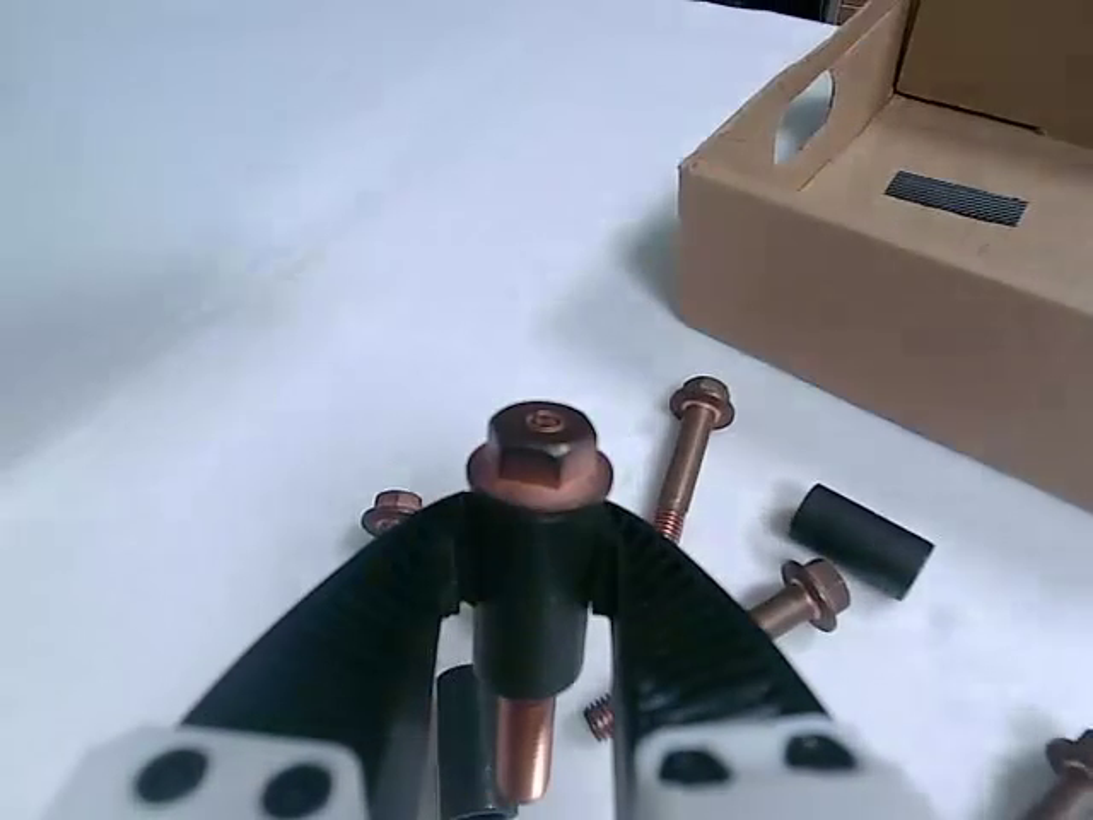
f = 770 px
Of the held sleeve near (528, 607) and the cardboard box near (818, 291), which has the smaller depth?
held sleeve

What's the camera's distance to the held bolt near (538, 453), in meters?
0.110

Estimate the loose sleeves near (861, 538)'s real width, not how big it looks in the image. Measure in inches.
0.6

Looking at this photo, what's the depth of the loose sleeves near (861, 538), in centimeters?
20.5

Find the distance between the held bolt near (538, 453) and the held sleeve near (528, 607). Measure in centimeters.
2.5

